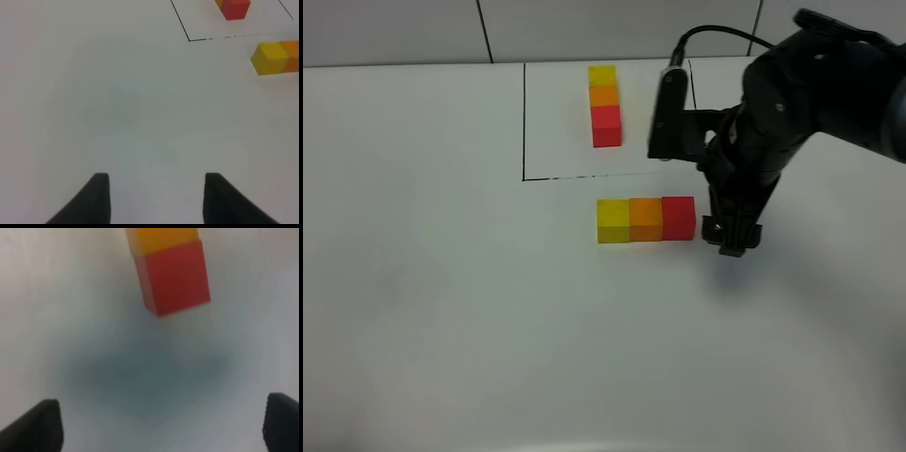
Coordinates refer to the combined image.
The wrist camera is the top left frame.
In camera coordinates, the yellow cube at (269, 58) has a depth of nineteen inches.
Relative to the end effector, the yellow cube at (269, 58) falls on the right.
